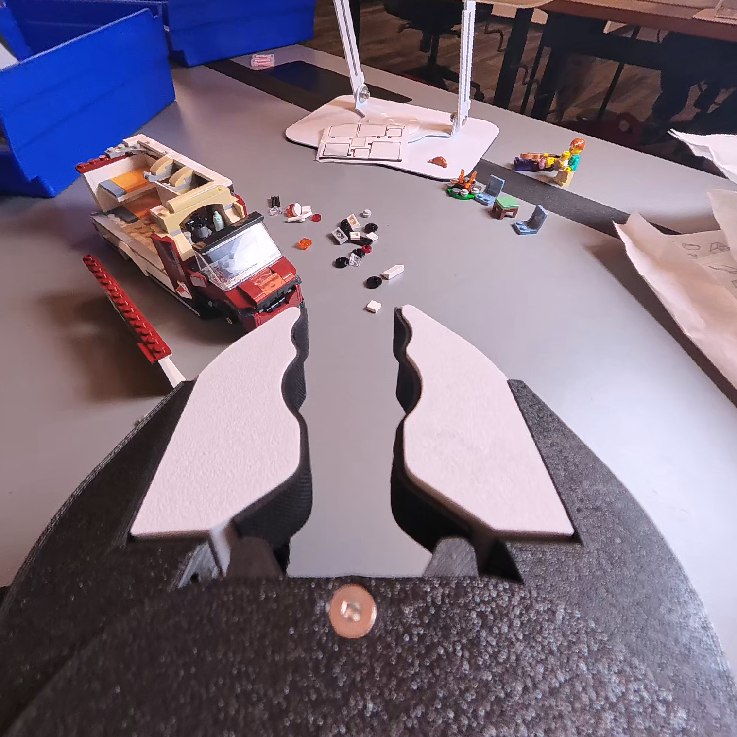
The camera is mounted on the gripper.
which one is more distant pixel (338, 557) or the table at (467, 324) table at (467, 324)
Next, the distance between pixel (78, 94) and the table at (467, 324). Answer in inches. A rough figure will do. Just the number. 17
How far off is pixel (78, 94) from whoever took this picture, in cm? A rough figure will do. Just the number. 34
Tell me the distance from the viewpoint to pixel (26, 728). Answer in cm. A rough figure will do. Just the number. 4
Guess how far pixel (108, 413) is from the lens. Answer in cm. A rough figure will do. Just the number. 22
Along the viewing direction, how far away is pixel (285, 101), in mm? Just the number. 510
